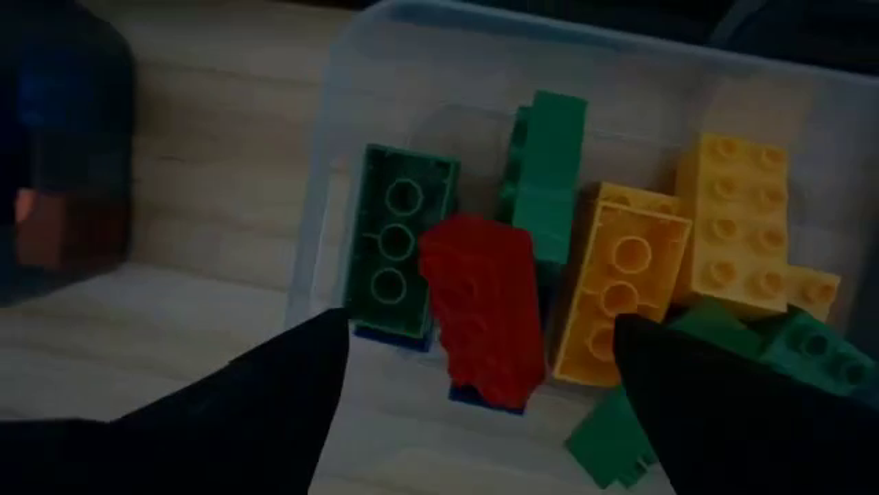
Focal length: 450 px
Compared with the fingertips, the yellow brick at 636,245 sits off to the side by 0.057m to the right.
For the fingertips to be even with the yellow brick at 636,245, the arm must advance 0.050m.
